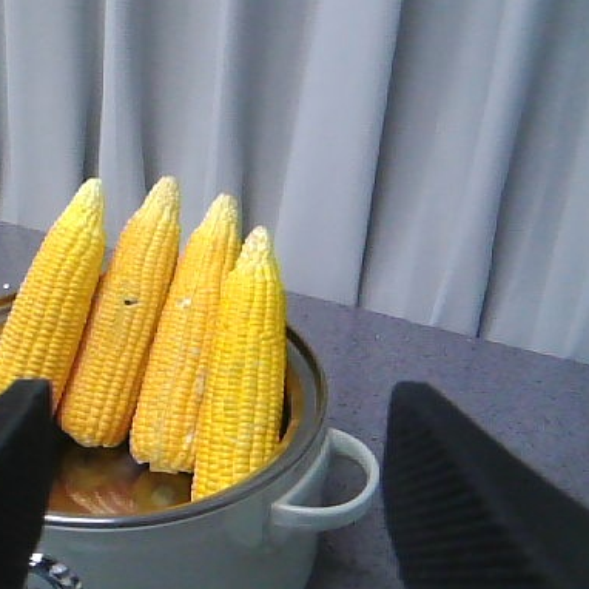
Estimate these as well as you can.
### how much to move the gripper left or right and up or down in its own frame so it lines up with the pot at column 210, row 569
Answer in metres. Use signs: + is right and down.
(-0.005, 0.190)

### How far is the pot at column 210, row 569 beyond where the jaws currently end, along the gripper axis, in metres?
0.169

